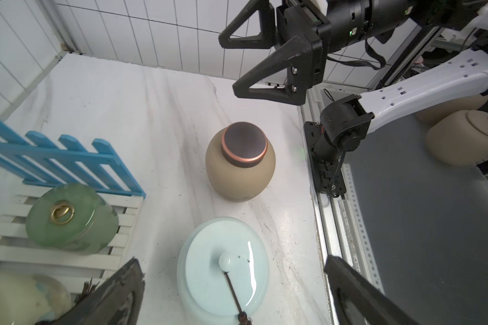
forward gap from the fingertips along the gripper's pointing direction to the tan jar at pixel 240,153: 17.8cm.
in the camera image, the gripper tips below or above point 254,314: Above.
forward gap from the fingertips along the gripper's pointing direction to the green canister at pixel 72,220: 10.9cm.
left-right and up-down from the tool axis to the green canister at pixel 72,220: Left by 19.2cm / down by 7.7cm.
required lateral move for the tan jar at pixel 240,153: Right.
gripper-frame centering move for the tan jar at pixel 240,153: Right by 1.7cm / down by 2.5cm.
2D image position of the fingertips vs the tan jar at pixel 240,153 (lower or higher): Lower.
